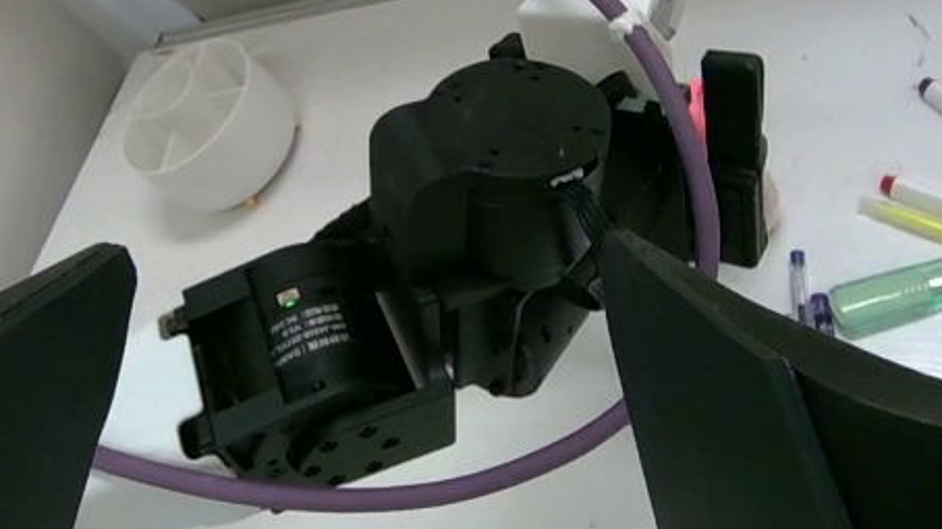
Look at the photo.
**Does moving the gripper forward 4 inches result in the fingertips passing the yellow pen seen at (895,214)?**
No

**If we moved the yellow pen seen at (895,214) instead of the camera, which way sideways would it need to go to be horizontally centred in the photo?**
Left

